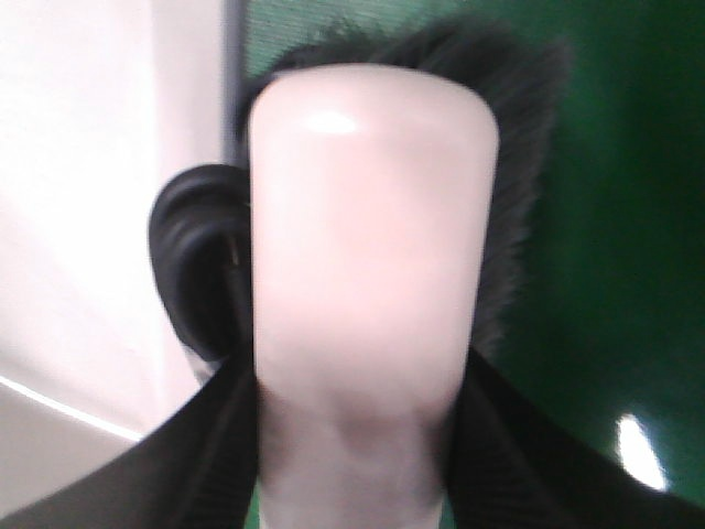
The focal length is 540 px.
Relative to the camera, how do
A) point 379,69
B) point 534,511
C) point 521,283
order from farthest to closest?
point 521,283
point 379,69
point 534,511

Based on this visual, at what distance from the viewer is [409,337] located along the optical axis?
0.092 meters

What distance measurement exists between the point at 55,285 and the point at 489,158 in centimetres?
15.3

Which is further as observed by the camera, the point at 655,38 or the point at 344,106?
the point at 655,38

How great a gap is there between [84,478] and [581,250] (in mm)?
114

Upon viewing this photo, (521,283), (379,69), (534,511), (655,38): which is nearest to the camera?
(534,511)

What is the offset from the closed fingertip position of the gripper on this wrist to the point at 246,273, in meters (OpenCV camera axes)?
(-0.025, -0.023, 0.010)

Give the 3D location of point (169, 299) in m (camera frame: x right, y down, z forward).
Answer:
(-0.043, 0.013, 0.128)

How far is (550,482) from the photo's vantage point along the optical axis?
68 mm

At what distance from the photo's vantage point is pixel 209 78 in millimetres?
136

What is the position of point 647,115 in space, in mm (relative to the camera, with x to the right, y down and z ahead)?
(63, -28, 118)

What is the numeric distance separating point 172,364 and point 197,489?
0.123 metres

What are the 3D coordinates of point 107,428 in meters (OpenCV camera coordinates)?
(-0.089, 0.066, 0.200)

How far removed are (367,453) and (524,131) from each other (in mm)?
82

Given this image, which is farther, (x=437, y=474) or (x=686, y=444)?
(x=686, y=444)

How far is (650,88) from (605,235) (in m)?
0.034

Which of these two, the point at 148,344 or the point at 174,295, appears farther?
the point at 148,344

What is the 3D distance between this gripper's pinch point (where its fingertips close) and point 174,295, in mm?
45

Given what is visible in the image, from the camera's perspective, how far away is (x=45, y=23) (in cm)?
14.2

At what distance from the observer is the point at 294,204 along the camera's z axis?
0.090m

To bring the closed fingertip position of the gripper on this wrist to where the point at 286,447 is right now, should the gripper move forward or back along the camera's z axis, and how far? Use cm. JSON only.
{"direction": "back", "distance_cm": 2.0}

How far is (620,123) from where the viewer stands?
0.120m

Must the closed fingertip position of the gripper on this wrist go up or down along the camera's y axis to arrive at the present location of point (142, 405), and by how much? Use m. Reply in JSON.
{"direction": "down", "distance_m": 0.027}

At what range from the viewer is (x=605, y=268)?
13.5cm

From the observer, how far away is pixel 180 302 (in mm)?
126

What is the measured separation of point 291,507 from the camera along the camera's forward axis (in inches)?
4.07
